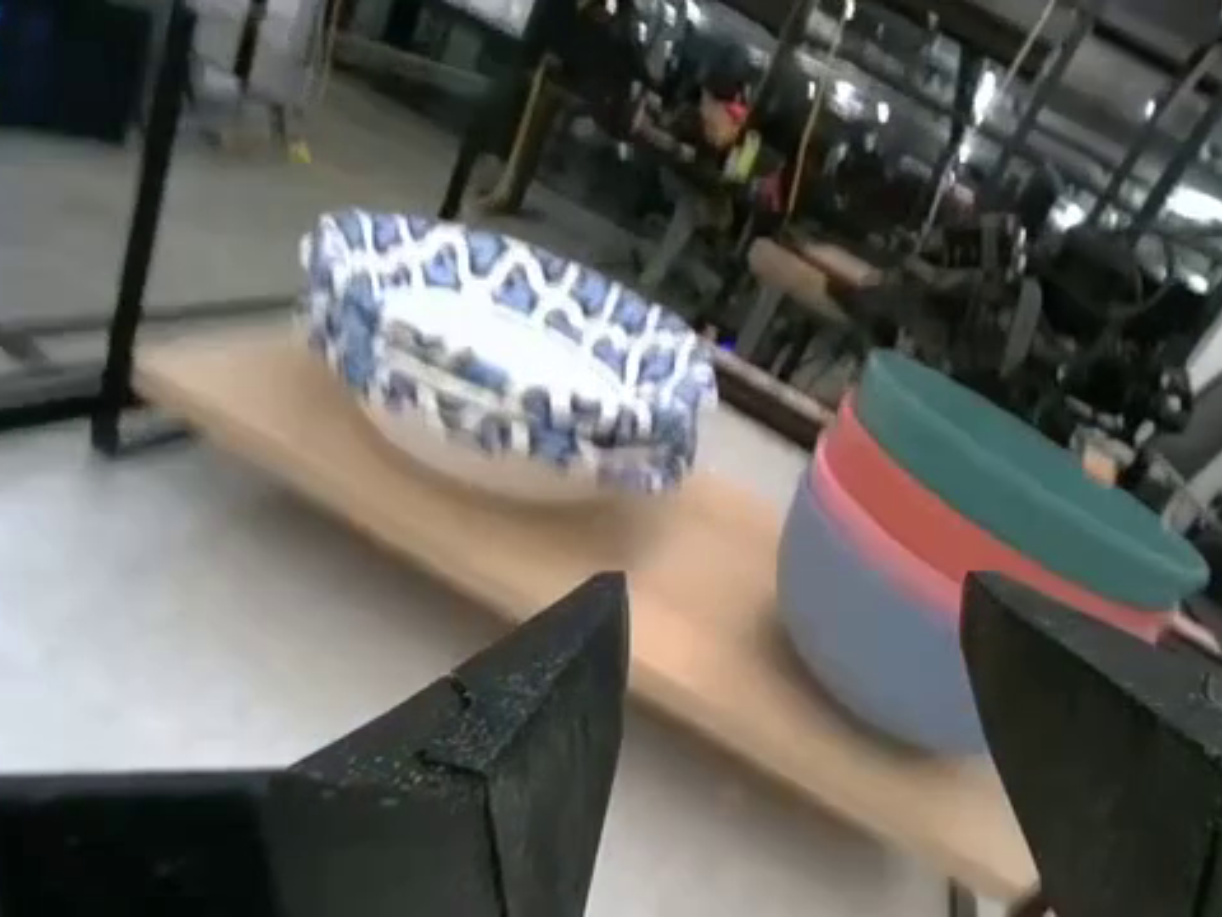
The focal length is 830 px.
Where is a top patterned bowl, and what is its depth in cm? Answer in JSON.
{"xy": [553, 355], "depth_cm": 42.7}
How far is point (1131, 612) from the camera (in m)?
0.280
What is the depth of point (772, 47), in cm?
386.8
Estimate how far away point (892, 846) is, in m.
0.335
